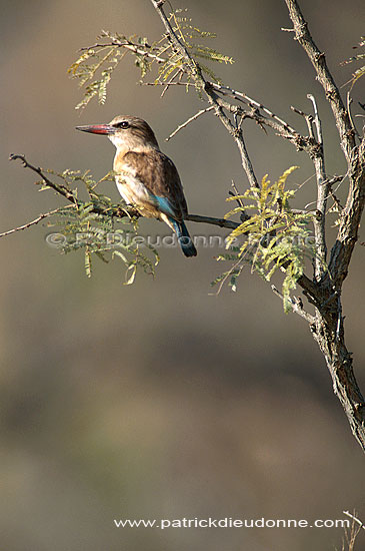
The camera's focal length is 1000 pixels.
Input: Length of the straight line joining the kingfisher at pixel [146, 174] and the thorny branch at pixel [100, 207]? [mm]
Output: approx. 307 mm
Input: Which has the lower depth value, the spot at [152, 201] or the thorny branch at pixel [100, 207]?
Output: the thorny branch at pixel [100, 207]
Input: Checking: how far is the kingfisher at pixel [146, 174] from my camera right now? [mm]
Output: approx. 1290 mm
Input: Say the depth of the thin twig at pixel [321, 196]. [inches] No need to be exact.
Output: approx. 40 in
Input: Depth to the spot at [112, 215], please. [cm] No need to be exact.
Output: approx. 100 cm
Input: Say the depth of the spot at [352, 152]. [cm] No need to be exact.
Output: approx. 100 cm
